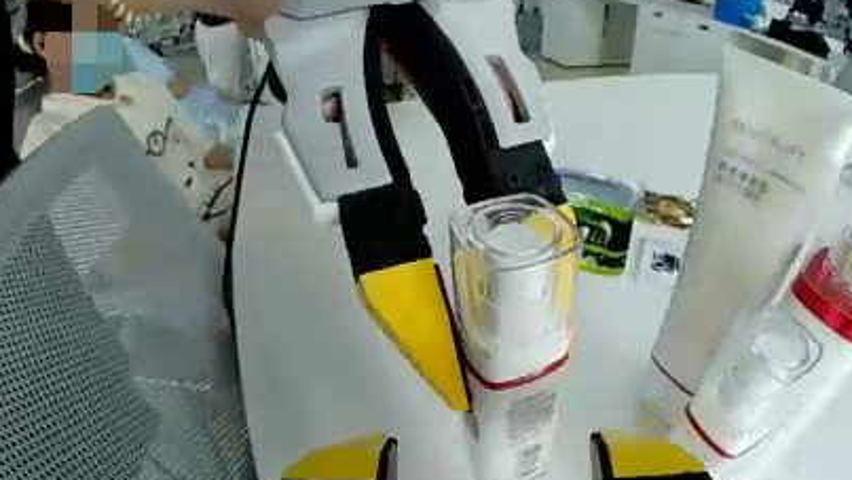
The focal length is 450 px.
- A person stands opposite the camera, facing it. Is 'reach left from the white tube located at (785, 130)' the right advice for getting the bottle located at (512, 246)?
- no
- Shifting my gaze from the bottle located at (512, 246) to the white tube located at (785, 130) in this shot, do my eyes move left or right?
- right
- Cutting away the image from the top down, is the bottle located at (512, 246) gone before the white tube located at (785, 130)?
- no
